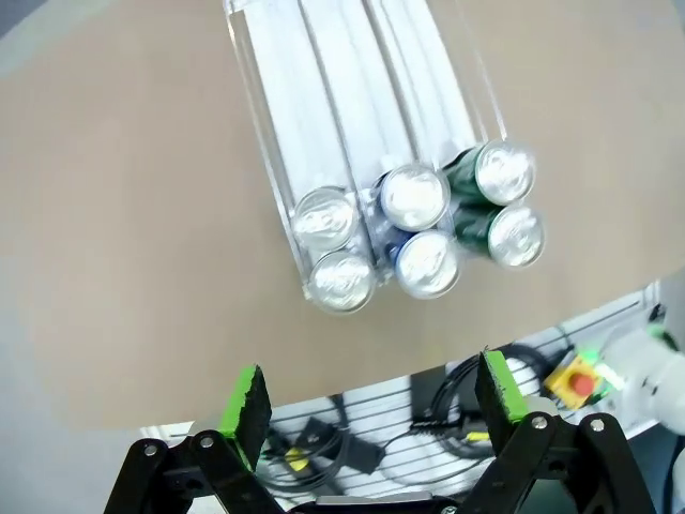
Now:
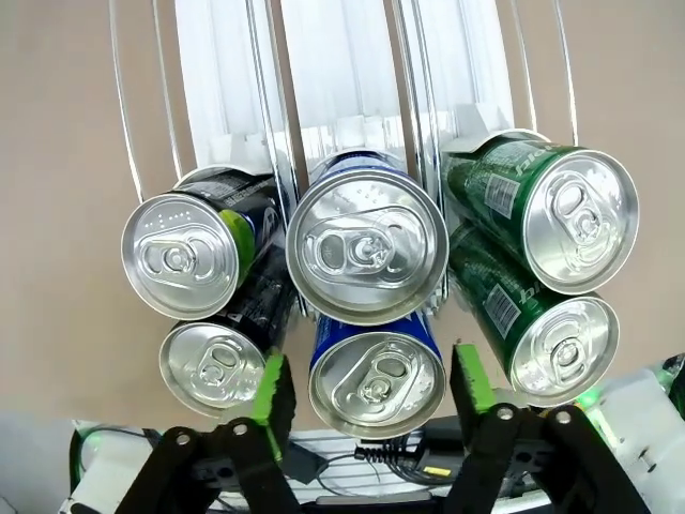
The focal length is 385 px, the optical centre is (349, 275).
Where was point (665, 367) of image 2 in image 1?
[651, 319]
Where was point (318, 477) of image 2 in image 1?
[378, 467]
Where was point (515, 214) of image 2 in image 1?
[472, 177]
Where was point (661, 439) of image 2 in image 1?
[658, 367]
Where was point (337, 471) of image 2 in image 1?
[393, 459]
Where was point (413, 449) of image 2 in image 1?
[455, 418]
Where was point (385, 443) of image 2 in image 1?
[431, 421]
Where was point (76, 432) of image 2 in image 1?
hidden
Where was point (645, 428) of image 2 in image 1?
[642, 364]
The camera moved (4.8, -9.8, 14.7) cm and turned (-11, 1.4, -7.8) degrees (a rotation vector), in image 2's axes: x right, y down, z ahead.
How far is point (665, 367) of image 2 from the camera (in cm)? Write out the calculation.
In image 1: (651, 319)
Lens distortion: too large to triangulate
Depth by eye ≈ 46.9 cm
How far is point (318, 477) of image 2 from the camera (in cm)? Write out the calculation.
In image 1: (378, 467)
Lens distortion: too large to triangulate
Depth by eye ≈ 54.5 cm
